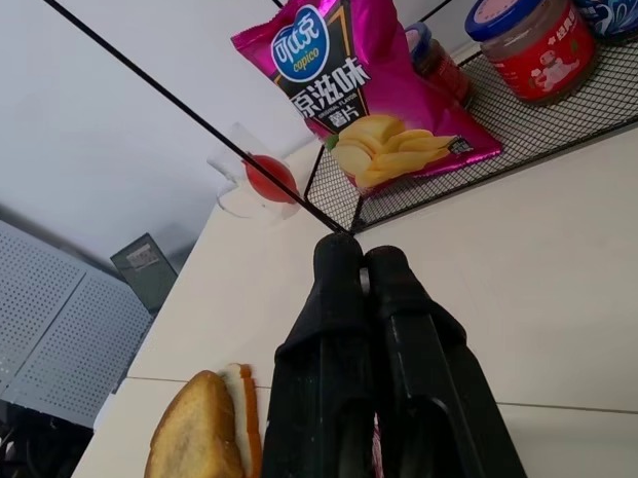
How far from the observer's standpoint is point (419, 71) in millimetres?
352

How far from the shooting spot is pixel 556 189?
26.1 cm

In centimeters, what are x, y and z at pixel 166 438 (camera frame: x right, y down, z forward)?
(-14.7, 19.2, 38.6)

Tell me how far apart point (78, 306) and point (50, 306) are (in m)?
0.09

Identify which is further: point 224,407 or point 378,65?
point 224,407

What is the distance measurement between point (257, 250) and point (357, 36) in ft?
1.16

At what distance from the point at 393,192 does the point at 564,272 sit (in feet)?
0.62

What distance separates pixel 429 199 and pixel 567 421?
19.6 cm

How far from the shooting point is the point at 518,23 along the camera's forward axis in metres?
0.27

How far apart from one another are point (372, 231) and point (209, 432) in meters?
0.23

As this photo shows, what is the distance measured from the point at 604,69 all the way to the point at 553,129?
56 millimetres

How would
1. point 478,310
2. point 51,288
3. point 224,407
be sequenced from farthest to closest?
point 51,288
point 224,407
point 478,310

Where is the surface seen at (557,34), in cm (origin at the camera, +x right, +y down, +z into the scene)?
(16.1, -13.8, 26.8)

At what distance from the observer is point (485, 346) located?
0.24m

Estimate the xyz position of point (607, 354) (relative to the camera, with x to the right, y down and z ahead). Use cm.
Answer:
(13.6, 5.4, 18.9)

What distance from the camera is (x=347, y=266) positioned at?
8.6 centimetres

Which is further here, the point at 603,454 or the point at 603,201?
the point at 603,201

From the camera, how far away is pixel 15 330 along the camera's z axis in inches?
51.51

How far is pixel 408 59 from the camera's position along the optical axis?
289 mm

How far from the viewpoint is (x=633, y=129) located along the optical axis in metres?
0.24

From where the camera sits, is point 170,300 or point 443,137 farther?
point 170,300

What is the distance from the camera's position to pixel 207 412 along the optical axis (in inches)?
14.14

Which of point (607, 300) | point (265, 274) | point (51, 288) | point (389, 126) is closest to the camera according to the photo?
point (607, 300)
